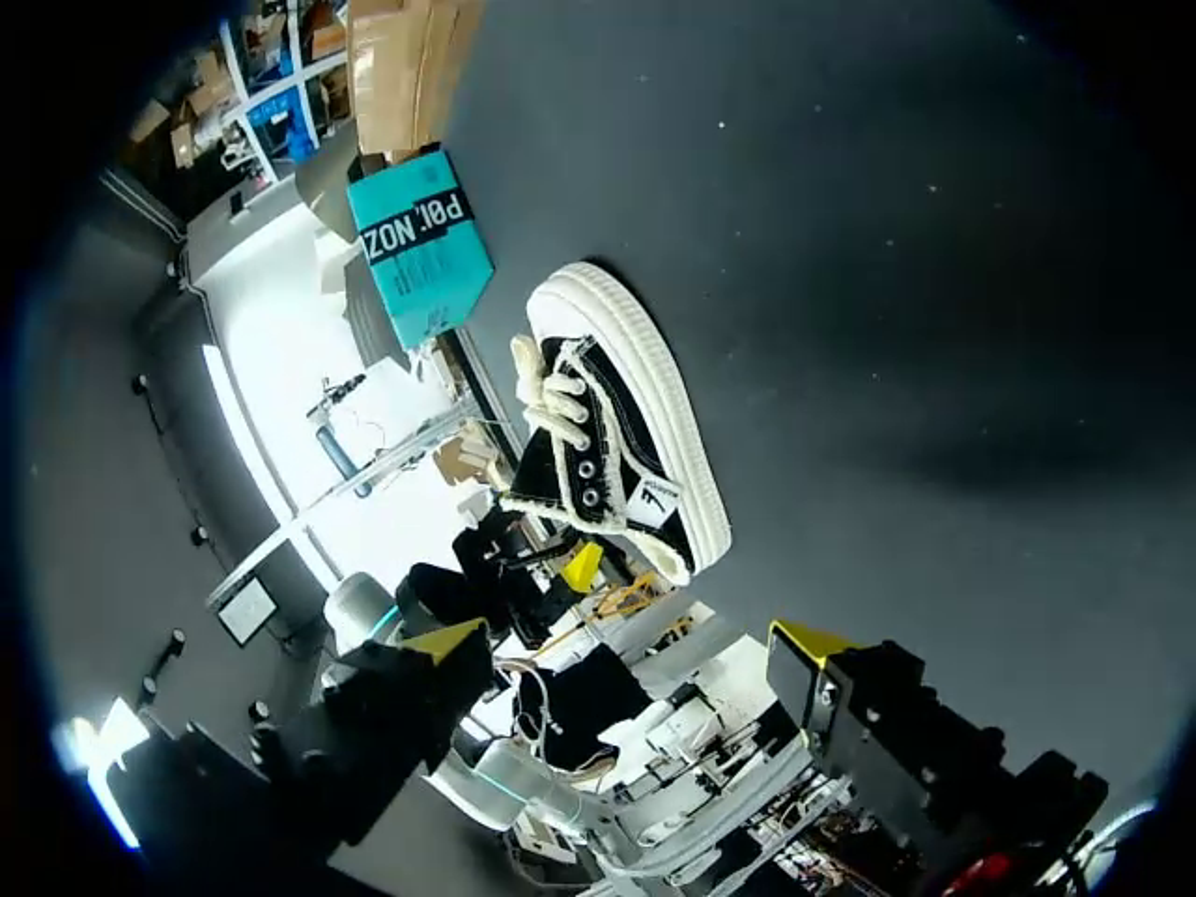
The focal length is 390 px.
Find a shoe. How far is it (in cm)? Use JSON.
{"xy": [612, 466], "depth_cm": 25.9}
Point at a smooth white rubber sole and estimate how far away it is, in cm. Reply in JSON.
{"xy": [612, 316], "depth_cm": 23.4}
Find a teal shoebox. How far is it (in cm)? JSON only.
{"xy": [425, 253], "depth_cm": 38.4}
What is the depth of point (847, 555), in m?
0.198
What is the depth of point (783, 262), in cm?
14.1
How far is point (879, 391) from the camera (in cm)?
13.5
